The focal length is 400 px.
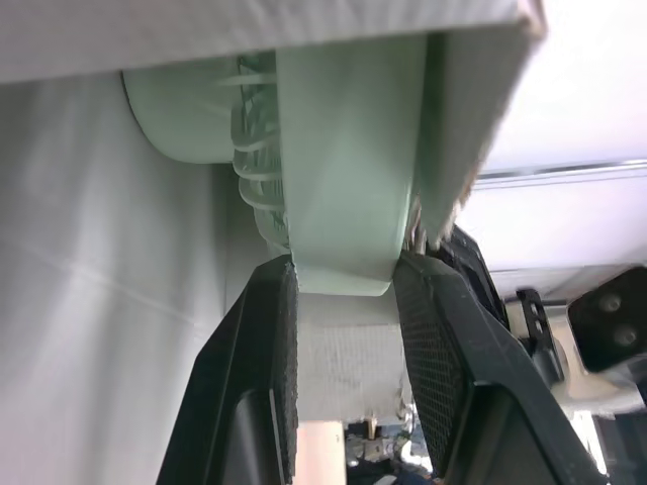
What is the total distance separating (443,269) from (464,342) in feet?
0.065

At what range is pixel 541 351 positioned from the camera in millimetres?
174

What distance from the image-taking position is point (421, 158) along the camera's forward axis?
70mm

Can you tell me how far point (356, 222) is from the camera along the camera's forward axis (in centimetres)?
8.1

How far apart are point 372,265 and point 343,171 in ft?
0.089

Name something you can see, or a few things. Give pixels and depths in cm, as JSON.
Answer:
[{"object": "fan", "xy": [348, 172], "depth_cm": 7.2}]

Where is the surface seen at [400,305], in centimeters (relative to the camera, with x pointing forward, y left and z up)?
(8.8, -1.7, -1.4)

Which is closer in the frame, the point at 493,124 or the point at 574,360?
the point at 493,124

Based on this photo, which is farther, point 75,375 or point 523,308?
point 523,308

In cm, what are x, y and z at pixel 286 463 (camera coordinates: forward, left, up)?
(6.4, 0.6, -3.6)

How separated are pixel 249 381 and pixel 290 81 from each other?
4.7cm

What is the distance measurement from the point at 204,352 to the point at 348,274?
0.129 feet

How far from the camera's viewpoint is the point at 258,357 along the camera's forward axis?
0.064 m

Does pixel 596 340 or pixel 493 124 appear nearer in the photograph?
pixel 493 124

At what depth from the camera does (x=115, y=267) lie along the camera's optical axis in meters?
0.115

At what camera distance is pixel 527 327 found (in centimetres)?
18.3

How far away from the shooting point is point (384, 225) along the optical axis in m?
0.081

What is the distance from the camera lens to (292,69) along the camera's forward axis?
0.061 m
